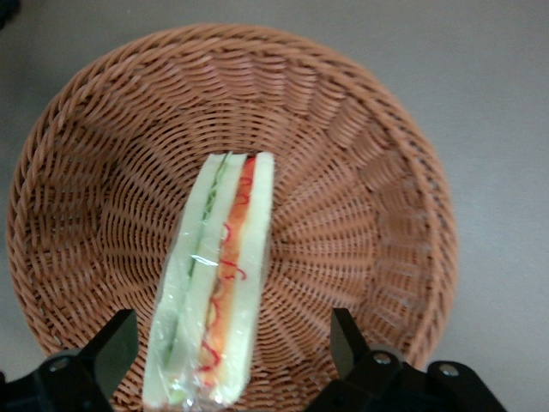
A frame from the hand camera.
I need to know: is the spot at pixel (1, 154) over 6 inches from the camera?
Yes.
Between the basket at (360, 172) and the sandwich at (219, 284), which is at greater depth?
The basket.
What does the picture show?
A plastic-wrapped sandwich lies in a round woven basket on a grey surface, with two black gripper fingers at the bottom edge.
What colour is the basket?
The basket is light brown.
Let me know the depth of the spot at pixel (80, 342).
9.7 inches.
